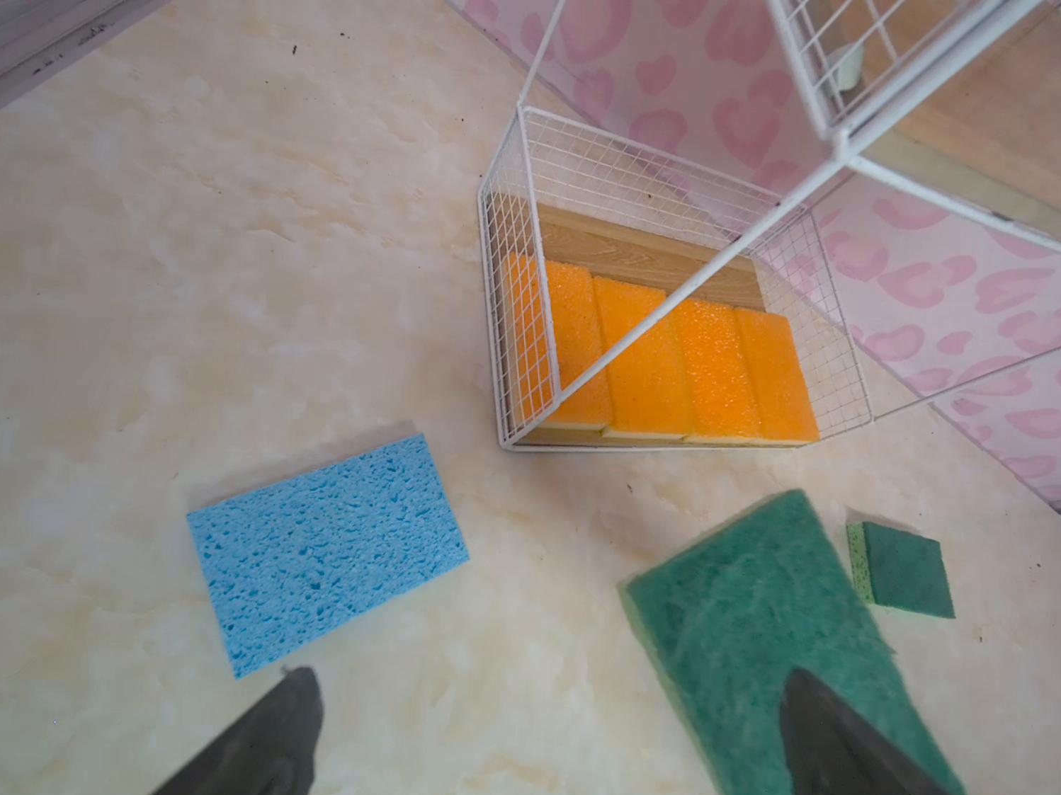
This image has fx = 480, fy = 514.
Question: If the green sponge at 897,558 and the blue sponge at 330,541 swapped places, would the green sponge at 897,558 end up closer to the camera than it is now?
Answer: yes

Question: In a depth image where larger numbers mean farther from the camera, which would have the smaller value, the blue sponge at 330,541 or the orange sponge at 764,328?
Answer: the blue sponge

Question: Panning which way, left or right, would be sensible if you want the blue sponge at 330,541 centred in the shot?
Answer: left

Question: With pixel rows counted downward from the top edge, which has the smaller row number, the orange sponge at 764,328 or the green sponge at 897,558?
Answer: the orange sponge

Question: After turning the picture upside down, would the orange sponge at 764,328 end up nearer the top edge than the green sponge at 897,558?
Answer: no

Question: If every pixel's x is replaced by image width minus x, does the blue sponge at 330,541 then sit to the right or left of the orange sponge at 764,328?
Answer: right

